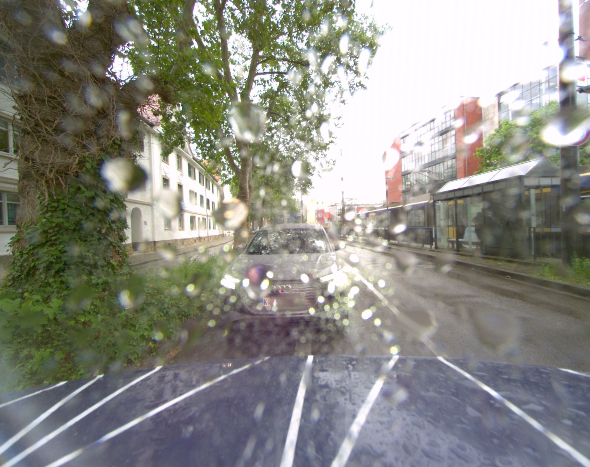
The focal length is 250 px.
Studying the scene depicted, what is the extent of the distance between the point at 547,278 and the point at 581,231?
14.0 feet

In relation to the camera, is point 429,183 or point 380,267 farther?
point 429,183

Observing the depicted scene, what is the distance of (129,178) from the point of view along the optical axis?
397 centimetres

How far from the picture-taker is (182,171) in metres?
26.6

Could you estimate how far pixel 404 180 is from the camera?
44.5 metres

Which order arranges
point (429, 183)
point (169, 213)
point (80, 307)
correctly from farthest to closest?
point (429, 183)
point (169, 213)
point (80, 307)

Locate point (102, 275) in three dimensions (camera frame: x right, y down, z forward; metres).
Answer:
(-2.43, 0.53, 3.39)

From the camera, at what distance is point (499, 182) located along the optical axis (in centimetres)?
815

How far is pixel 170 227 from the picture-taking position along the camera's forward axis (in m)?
23.7

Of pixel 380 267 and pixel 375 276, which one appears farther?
pixel 380 267

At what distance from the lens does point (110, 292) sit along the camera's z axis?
3.36m

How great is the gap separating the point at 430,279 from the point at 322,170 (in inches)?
508

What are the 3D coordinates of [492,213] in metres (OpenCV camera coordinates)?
(6.80, -0.67, 8.19)

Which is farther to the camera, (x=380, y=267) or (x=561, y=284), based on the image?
(x=380, y=267)

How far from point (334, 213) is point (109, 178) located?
234 feet

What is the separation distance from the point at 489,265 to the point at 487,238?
3.41 feet

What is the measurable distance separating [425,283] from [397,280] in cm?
79

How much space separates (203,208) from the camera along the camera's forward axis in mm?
34600

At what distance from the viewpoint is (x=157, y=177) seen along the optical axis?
21436 mm

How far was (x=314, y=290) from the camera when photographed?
3152mm

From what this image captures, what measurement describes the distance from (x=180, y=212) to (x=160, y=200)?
4.16 metres

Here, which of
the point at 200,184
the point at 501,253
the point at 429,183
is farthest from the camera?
the point at 429,183

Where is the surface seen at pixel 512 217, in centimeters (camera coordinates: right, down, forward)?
(689, -51, 753)
